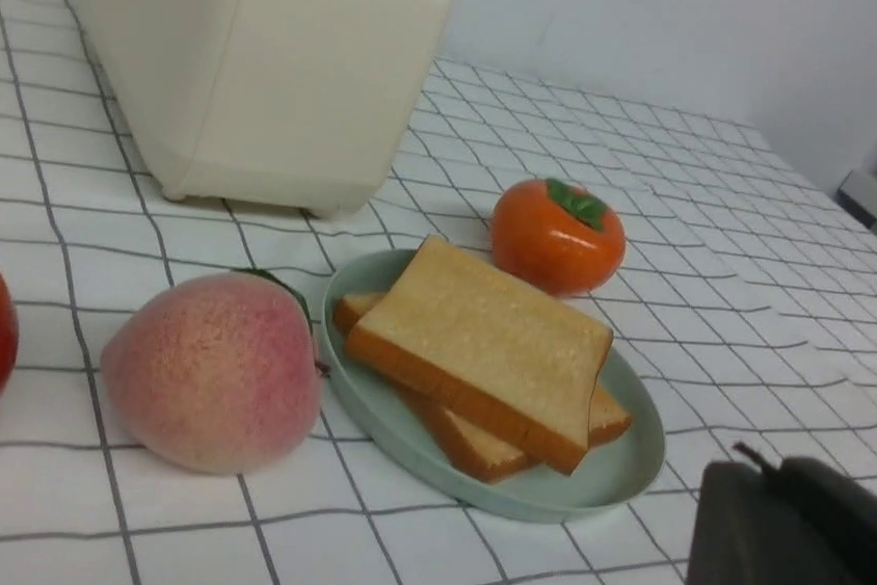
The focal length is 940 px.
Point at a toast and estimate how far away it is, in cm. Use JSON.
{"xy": [467, 337], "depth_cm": 44.3}
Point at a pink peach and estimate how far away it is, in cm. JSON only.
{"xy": [209, 373], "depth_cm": 31.4}
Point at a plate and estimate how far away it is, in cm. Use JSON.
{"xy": [541, 495], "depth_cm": 42.4}
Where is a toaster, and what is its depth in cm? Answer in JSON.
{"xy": [264, 9], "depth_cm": 42.7}
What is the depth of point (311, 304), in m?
0.468
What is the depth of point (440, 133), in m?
0.736
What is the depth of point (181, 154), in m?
0.459
